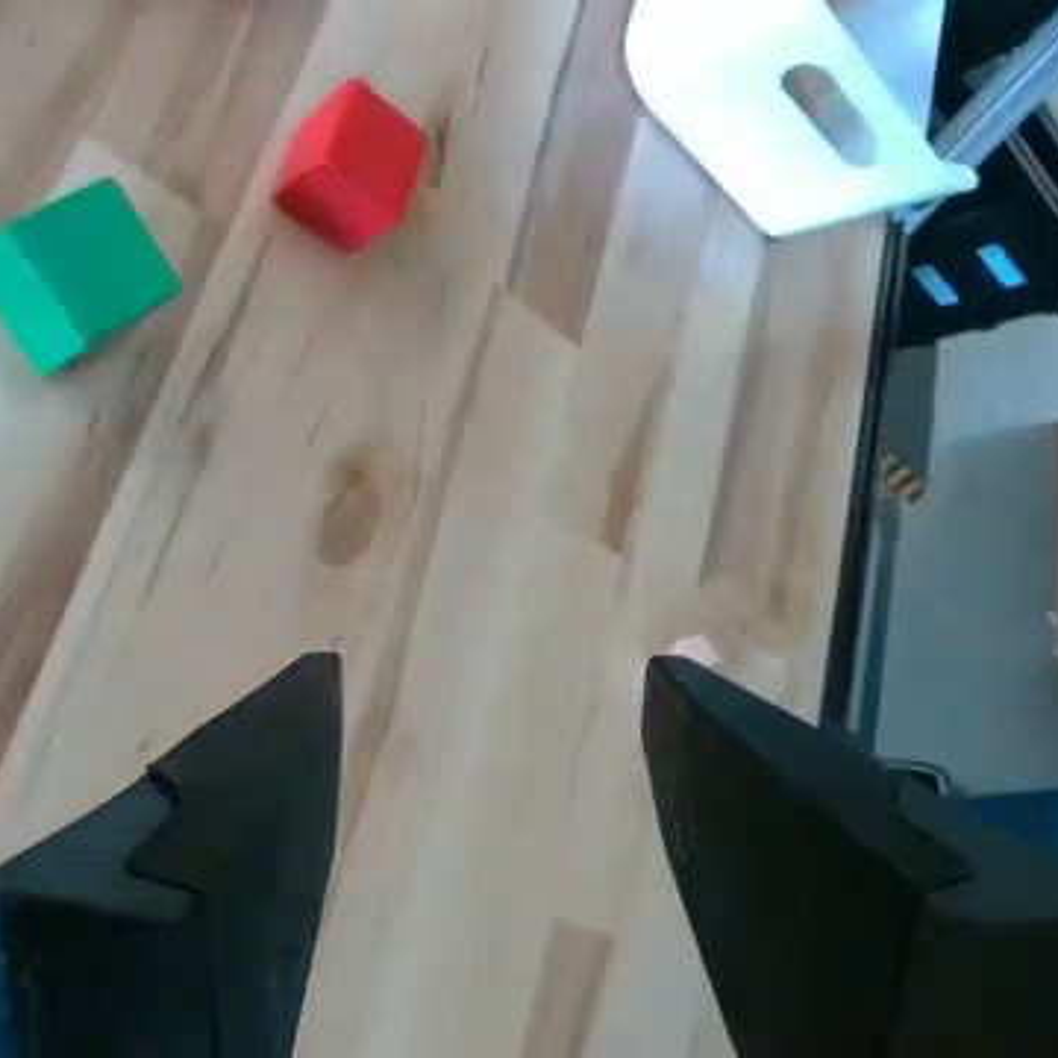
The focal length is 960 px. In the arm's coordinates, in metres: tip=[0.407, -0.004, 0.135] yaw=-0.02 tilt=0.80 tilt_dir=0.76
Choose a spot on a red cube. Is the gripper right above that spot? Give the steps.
Red cube: pixel (354, 157)
Spot straight below the gripper: (91, 710)
Error right in the image ≈ 0.052 m
Error up in the image ≈ 0.149 m
Image right, in the arm's axes = (cos(yaw), sin(yaw)) = (cos(-0.02), sin(-0.02)) = (1.000, -0.020)
Image up, in the arm's axes = (-sin(yaw), cos(yaw)) = (0.020, 1.000)
Move = error right · image right + error up · image up = 0.052 · (1.000, -0.020) + 0.149 · (0.020, 1.000) = (0.055, 0.148) m
Goal = tip + move = (0.407, -0.004) + (0.055, 0.148) = (0.462, 0.144) m
Length of the move = √(0.055² + 0.148²) = 0.158 m
Lined up (within 0.02 m)? 0.158 ≥ 0.02, so no
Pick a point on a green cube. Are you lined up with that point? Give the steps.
Green cube: pixel (74, 271)
Spot straight below the gripper: (91, 710)
Error right in the image ≈ -0.020 m
Error up in the image ≈ 0.096 m
Image right, in the arm's axes = (cos(yaw), sin(yaw)) = (cos(-0.02), sin(-0.02)) = (1.000, -0.020)
Image up, in the arm's axes = (-sin(yaw), cos(yaw)) = (0.020, 1.000)
Move = error right · image right + error up · image up = -0.020 · (1.000, -0.020) + 0.096 · (0.020, 1.000) = (-0.018, 0.096) m
Goal = tip + move = (0.407, -0.004) + (-0.018, 0.096) = (0.389, 0.092) m
Length of the move = √((-0.018)² + 0.096²) = 0.098 m
Lined up (within 0.02 m)? 0.098 ≥ 0.02, so no
